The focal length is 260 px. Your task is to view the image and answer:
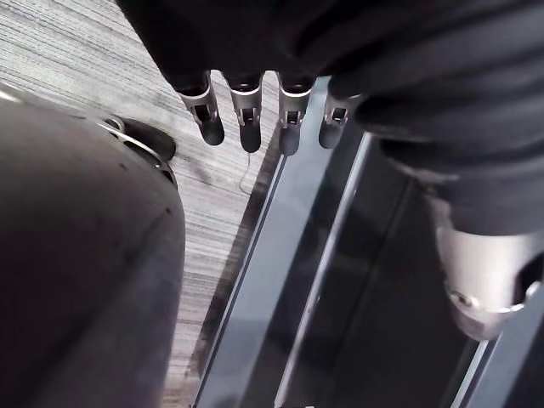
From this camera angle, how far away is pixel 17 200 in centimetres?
8.9

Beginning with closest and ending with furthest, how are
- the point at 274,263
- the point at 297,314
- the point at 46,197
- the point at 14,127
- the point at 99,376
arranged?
the point at 99,376
the point at 46,197
the point at 14,127
the point at 274,263
the point at 297,314

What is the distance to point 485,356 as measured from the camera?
0.659 feet

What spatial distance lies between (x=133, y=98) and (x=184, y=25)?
529 millimetres

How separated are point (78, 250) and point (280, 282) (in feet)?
1.624

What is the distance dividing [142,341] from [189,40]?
102 mm

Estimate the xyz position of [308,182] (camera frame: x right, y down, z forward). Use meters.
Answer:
(0.062, -0.062, 0.537)

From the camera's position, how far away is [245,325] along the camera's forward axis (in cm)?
55.6

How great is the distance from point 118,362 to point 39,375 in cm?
2.5

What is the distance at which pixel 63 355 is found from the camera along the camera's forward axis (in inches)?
2.69

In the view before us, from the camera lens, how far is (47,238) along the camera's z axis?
0.281 feet

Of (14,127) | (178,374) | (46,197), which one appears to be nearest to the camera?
(46,197)

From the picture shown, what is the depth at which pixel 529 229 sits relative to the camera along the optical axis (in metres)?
0.071

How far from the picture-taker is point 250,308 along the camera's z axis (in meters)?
0.551

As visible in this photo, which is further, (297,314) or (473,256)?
(297,314)

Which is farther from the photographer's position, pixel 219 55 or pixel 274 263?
pixel 274 263

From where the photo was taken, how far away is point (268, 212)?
0.521 m

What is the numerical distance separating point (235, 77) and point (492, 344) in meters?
0.258

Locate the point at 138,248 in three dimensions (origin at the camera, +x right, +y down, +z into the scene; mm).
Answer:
(-64, 17, 119)

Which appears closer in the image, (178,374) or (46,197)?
(46,197)

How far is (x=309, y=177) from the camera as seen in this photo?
21.07 inches

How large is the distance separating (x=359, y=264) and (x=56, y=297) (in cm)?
61.2

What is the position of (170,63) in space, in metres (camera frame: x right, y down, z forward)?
(-0.035, -0.048, 0.083)
